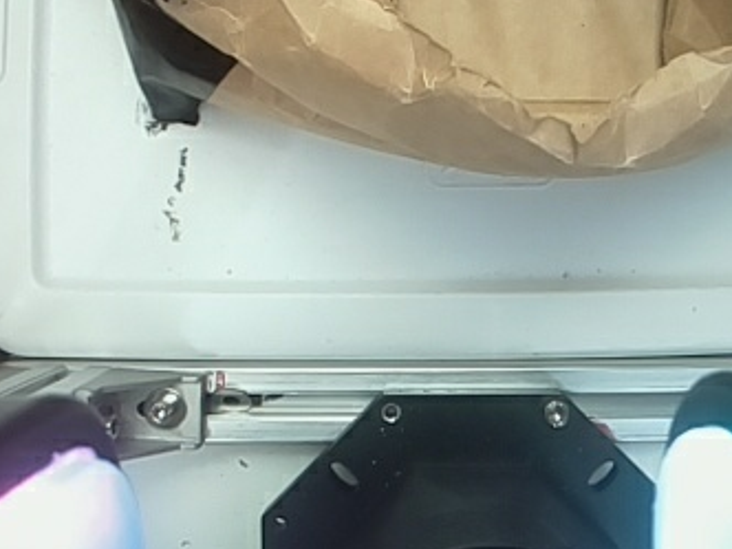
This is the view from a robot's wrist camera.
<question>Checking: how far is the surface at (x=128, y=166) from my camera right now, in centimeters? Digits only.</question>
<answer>27.5</answer>
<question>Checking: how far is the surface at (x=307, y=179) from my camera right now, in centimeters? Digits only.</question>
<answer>27.2</answer>
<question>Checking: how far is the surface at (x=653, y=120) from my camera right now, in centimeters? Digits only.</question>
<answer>15.3</answer>
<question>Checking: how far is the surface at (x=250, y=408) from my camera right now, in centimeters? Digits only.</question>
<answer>28.1</answer>
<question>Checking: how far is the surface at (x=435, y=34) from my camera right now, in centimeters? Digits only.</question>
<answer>26.0</answer>
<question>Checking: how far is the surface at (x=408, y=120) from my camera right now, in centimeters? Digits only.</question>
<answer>15.9</answer>
